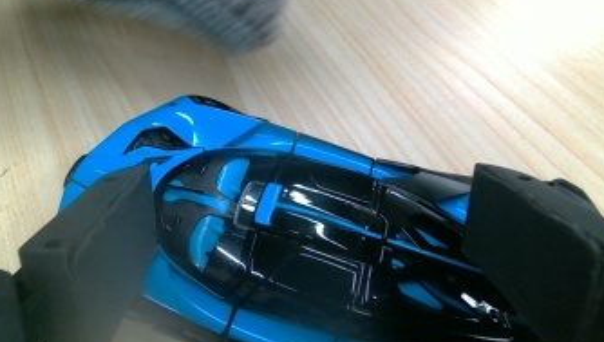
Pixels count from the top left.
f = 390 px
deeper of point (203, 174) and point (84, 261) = point (203, 174)
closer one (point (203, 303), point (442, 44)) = point (203, 303)
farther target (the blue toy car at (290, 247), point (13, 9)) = point (13, 9)
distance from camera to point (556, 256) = 0.066 m
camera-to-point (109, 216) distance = 0.066 m
